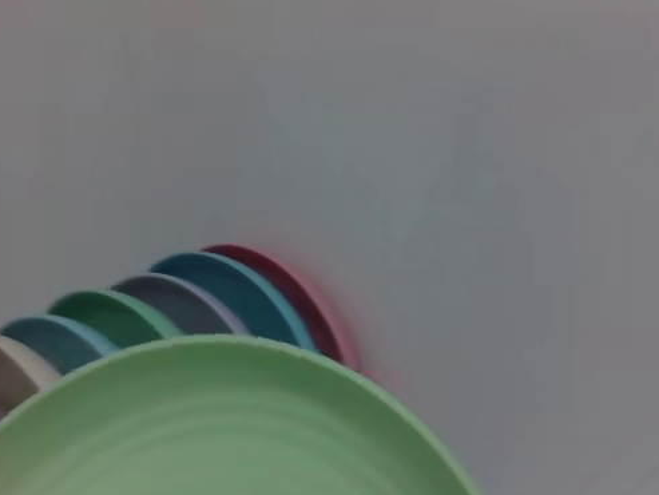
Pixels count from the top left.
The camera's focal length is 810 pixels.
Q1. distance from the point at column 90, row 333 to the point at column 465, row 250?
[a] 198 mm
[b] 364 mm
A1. a

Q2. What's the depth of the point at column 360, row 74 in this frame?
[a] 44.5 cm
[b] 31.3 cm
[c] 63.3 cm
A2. a

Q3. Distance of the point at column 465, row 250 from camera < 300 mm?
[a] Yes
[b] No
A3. b

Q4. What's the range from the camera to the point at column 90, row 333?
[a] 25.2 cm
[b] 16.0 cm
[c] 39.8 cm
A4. c

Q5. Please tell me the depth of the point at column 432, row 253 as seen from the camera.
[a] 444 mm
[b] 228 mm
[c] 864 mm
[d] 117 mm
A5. a

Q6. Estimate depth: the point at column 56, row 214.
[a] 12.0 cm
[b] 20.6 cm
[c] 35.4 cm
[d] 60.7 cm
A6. d

